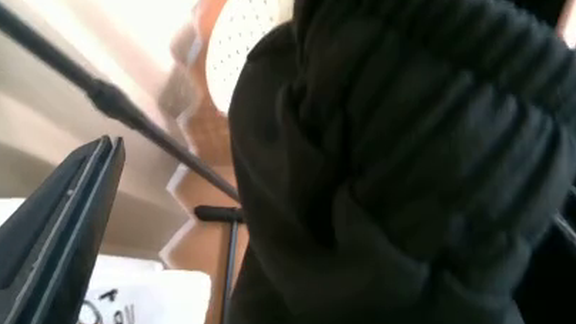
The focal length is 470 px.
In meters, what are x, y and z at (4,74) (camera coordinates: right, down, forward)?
(-0.450, -0.139, 0.712)

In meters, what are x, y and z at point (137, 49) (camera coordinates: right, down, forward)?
(-0.359, -0.269, 1.094)

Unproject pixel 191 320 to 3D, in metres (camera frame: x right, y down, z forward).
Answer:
(-0.179, 0.296, 0.854)

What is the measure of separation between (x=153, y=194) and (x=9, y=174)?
0.491 metres

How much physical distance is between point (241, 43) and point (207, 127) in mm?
318

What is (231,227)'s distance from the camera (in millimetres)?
1294

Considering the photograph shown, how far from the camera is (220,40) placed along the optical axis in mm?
1151

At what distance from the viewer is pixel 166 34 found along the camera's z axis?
124.5cm

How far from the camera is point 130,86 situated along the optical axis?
1.070 metres

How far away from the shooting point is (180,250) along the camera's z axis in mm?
1310

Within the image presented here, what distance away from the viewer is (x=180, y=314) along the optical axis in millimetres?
805

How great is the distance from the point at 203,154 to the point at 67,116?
1.835ft

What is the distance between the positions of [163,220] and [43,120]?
1.484 ft

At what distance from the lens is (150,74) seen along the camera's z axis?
1.171 m

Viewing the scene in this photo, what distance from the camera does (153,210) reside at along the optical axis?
1.130 m

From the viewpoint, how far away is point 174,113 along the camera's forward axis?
4.398 feet

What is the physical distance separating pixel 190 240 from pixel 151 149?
0.967 ft

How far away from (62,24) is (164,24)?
45.6 cm
